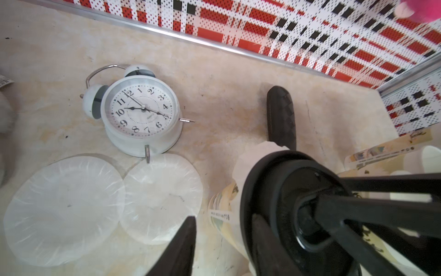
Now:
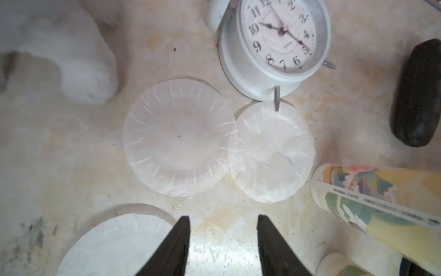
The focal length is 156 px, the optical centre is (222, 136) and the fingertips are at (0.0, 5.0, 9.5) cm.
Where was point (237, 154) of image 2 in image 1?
[127, 207]
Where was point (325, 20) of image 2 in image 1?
[173, 96]
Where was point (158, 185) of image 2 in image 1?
[40, 259]
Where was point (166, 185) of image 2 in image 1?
[50, 256]
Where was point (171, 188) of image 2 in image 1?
[55, 257]
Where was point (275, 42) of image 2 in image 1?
[139, 117]
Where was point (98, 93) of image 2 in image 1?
out of view
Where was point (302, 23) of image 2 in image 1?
[161, 100]
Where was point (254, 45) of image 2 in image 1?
[121, 122]
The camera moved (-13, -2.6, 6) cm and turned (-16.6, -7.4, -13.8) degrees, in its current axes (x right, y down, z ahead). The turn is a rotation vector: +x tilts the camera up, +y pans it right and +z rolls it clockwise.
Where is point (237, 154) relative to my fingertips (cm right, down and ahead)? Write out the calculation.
In image 1: (127, 207)
Lens distortion: small
Without the rotation = (127, 207) rotated by (16.6, 7.4, 13.8) degrees = (150, 136)
Disparity in x = 150 - 237 = -87 px
Pixels from centre = 150 - 222 = -72 px
Depth = (focal length × move right - pixels from centre × move ahead) / disparity = (156 × (-13) - (-72) × 6) / (-87) = (-2028 - (-432)) / (-87) = -1596 / (-87) = 18.3 cm
Right of the camera = (x - centre x) × depth / focal length = (237 - 222) × 18.3 / 156 = 1.8 cm
Down from the camera = (y - centre y) × depth / focal length = (154 - 136) × 18.3 / 156 = 2.1 cm
Offset = (right, down, depth) - fingertips = (1.8, 2.1, 18.3) - (0.0, 5.0, 9.5) = (1.8, -2.9, 8.8) cm
Would closing now pinch that exact spot? no
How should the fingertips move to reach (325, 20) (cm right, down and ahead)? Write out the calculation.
In image 1: (173, 96)
Lens distortion: small
Without the rotation = (173, 96) rotated by (16.6, 7.4, 13.8) degrees = (207, 35)
Disparity in x = 207 - 325 = -118 px
Pixels from centre = 207 - 222 = -15 px
Depth = (focal length × move right - pixels from centre × move ahead) / disparity = (156 × (-13) - (-15) × 6) / (-118) = (-2028 - (-90)) / (-118) = -1938 / (-118) = 16.4 cm
Right of the camera ≈ 10.8 cm
Down from the camera ≈ -11.5 cm
Offset = (right, down, depth) - fingertips = (10.8, -11.5, 16.4) - (0.0, 5.0, 9.5) = (10.8, -16.5, 6.9) cm
Would closing now pinch that exact spot? no
